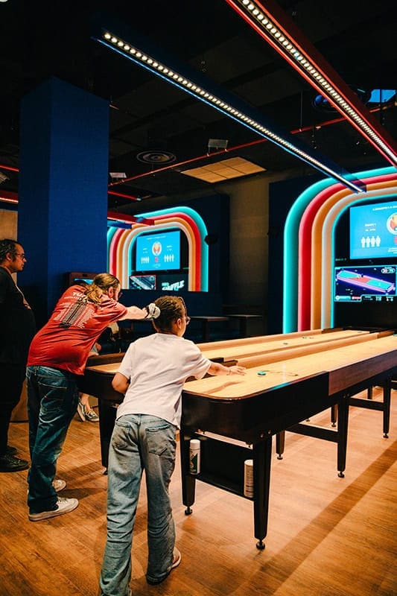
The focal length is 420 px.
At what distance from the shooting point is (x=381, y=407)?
12.8 ft

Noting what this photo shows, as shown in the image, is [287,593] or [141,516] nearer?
[287,593]

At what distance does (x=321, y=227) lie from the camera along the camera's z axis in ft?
23.4

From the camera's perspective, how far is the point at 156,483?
1793mm

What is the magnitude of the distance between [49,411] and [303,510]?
1687 millimetres

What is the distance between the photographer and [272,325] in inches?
299

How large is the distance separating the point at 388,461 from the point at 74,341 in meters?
2.70

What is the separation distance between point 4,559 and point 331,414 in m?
3.12

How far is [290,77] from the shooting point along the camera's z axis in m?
5.05

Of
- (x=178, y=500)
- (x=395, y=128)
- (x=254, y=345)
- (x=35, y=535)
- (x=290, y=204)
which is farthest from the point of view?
(x=290, y=204)

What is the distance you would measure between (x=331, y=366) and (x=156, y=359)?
1371mm

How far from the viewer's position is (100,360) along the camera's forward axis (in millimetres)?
2787

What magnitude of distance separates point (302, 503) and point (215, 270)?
6431mm

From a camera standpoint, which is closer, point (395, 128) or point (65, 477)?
point (65, 477)

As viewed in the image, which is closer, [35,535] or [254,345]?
[35,535]

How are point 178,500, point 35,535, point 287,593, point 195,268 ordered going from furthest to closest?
1. point 195,268
2. point 178,500
3. point 35,535
4. point 287,593

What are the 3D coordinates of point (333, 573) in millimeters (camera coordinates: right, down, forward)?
(648, 1322, 1995)

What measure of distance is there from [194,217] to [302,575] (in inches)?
312

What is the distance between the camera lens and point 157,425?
1798 mm

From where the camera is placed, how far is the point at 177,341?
195 centimetres

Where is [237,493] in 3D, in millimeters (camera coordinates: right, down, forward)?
(210, 1042, 2213)

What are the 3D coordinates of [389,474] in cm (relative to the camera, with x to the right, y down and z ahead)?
(145, 135, 316)

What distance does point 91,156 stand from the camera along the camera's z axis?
4.16 m
